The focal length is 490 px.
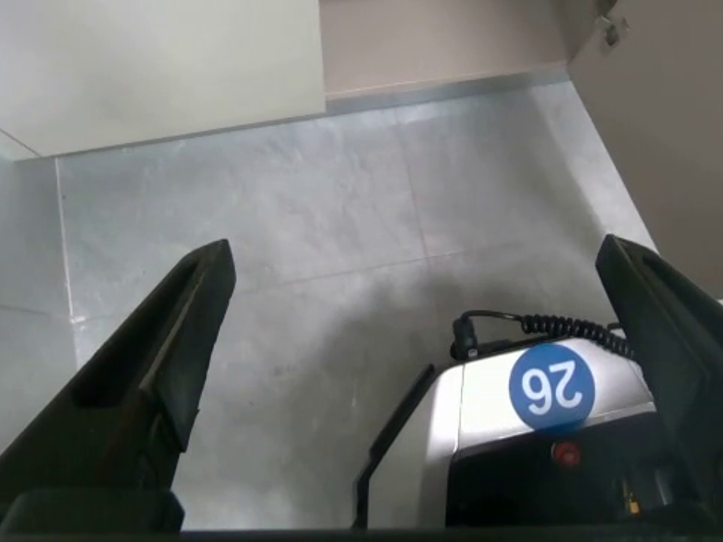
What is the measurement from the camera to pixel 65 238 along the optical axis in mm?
759

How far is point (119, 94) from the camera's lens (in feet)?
1.715

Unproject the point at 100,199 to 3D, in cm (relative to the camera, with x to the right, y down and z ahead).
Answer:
(-39.6, -10.8, 76.5)

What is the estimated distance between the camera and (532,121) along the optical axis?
0.804 m

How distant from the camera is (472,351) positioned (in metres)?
0.560

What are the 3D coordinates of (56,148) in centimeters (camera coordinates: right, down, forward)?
(-36.2, -14.6, 59.9)

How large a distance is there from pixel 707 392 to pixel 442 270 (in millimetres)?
699

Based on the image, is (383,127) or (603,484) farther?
(383,127)

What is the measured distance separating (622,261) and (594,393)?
0.471 meters

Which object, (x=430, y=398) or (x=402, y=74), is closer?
(x=430, y=398)

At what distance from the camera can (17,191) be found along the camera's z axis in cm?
64.7

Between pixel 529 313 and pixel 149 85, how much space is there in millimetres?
626

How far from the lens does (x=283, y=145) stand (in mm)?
769

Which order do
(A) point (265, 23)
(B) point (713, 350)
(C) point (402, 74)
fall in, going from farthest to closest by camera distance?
(C) point (402, 74), (A) point (265, 23), (B) point (713, 350)

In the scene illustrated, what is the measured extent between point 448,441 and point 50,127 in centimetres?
55.4

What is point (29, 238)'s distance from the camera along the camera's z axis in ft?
2.206

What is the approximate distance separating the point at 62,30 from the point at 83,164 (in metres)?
0.376

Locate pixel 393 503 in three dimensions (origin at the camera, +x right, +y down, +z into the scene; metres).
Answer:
(0.034, 0.243, 0.508)

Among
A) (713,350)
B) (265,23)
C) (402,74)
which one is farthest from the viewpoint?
(402,74)

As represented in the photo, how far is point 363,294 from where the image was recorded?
77.2cm

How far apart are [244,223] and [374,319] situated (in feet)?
0.823

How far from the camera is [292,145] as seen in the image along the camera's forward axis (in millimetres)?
770

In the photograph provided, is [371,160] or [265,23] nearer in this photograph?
[265,23]
